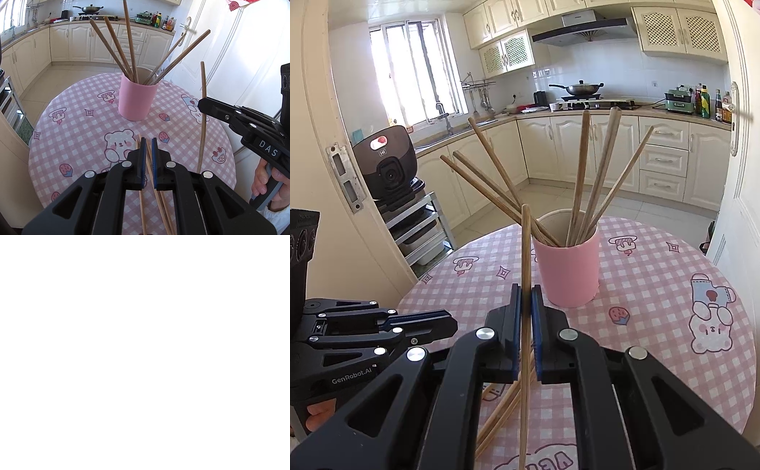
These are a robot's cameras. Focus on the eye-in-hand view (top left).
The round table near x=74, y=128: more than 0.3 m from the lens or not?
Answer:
no
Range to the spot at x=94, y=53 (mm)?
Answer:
1542 mm
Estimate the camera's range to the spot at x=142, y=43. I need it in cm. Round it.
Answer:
151 cm
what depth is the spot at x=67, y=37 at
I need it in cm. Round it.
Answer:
121 cm
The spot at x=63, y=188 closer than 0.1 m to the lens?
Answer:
no
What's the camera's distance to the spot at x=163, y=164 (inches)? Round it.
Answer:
3 in
